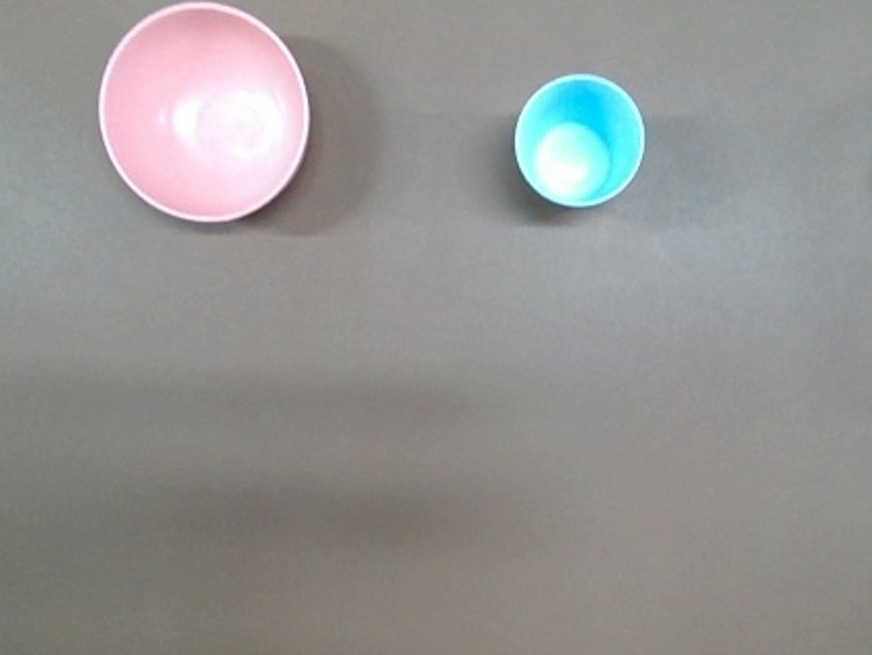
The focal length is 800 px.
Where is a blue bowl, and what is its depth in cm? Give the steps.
Location: (579, 134)
Edge pixels: (579, 74), (579, 206)
Apparent span = 206 - 74 = 132 px
Real span ≈ 8.7 cm
Distance = focal length × real span / apparent span = 800 × 8.7 / 132 = 52.7 cm
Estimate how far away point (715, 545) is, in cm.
58.0
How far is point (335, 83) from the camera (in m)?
0.55
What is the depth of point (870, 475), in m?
0.57
